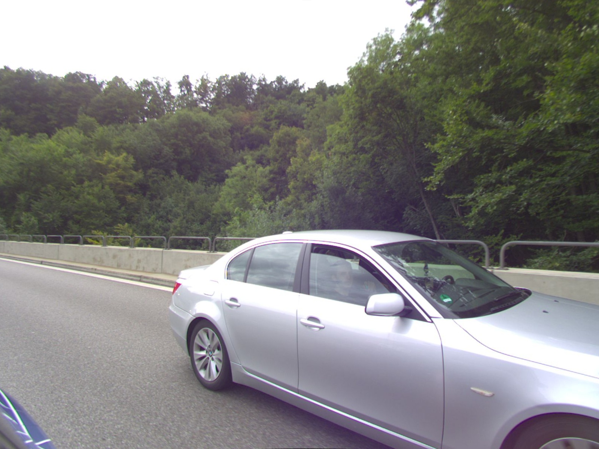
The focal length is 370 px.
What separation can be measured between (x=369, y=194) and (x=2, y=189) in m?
54.4

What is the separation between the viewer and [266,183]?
3478 cm

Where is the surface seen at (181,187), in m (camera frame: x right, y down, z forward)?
(-20.67, -6.32, 66.20)

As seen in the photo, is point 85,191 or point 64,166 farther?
point 64,166

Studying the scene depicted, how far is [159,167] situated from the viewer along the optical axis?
7509 cm

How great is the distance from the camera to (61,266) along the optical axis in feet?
50.8

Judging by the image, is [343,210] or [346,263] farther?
[343,210]

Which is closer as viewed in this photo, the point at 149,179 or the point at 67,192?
the point at 67,192

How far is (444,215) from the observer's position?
17940 millimetres

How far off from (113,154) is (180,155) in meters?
12.1

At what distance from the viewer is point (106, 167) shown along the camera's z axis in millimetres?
61973

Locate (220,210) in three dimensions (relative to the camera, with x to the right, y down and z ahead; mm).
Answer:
(-11085, -1938, 52686)

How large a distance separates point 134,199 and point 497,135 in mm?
60107

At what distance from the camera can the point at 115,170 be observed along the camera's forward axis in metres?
62.1

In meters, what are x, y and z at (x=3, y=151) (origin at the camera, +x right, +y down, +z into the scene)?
(-56.21, -13.47, 72.40)

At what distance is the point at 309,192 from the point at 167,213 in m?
41.7

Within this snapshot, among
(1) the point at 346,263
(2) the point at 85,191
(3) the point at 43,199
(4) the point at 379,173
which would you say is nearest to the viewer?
(1) the point at 346,263

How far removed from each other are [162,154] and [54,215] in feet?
89.5

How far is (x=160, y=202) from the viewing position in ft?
201

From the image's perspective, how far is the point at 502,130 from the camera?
9.23 metres

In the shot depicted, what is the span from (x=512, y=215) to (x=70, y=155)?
65.7 m

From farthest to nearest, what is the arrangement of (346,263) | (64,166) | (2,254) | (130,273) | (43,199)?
(64,166)
(43,199)
(2,254)
(130,273)
(346,263)

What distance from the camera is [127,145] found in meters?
70.8
